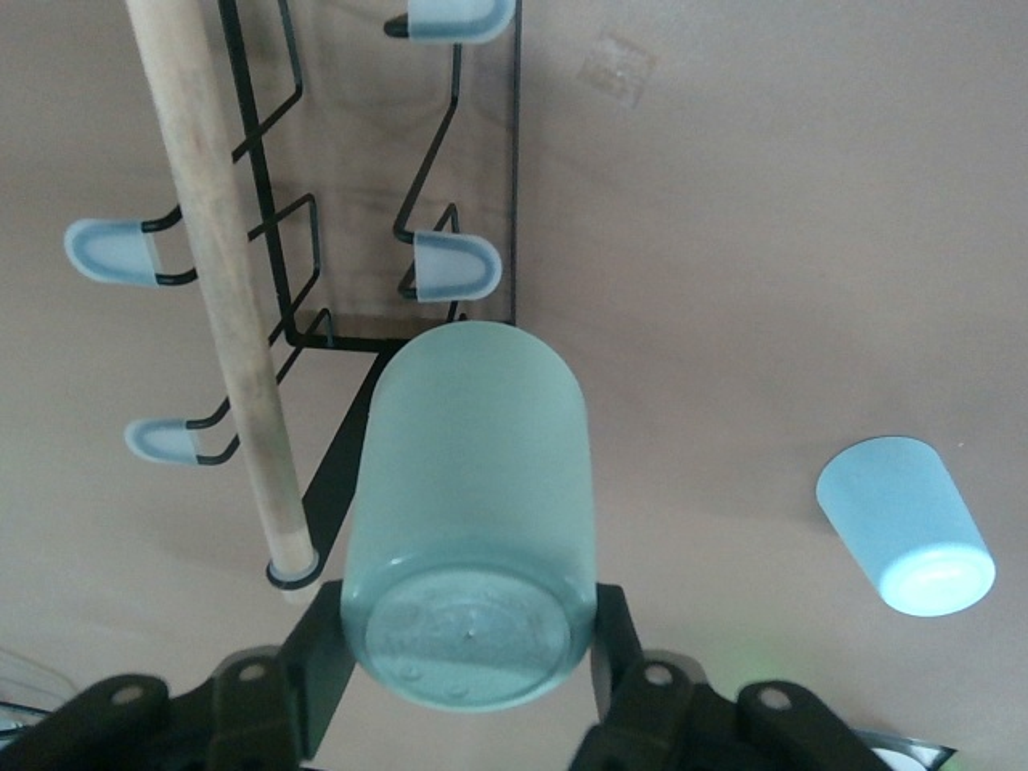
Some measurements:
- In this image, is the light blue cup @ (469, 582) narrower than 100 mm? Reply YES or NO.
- YES
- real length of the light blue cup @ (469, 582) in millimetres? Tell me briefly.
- The longest side of the light blue cup @ (469, 582) is approximately 108 mm.
